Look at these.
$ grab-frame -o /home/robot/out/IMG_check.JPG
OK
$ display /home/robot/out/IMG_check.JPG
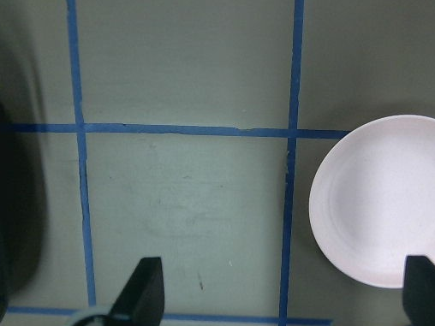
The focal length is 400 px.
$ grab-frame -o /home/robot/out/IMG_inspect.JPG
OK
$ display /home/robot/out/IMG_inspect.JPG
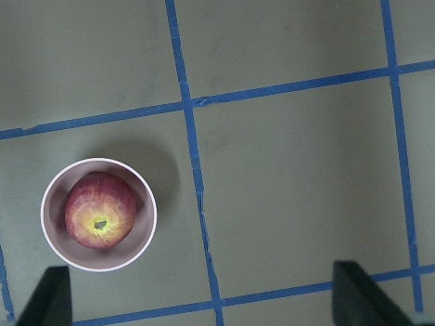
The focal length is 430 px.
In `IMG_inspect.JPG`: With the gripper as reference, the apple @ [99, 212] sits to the left.
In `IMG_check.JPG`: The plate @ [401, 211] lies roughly 33.7 cm from the fingertips.
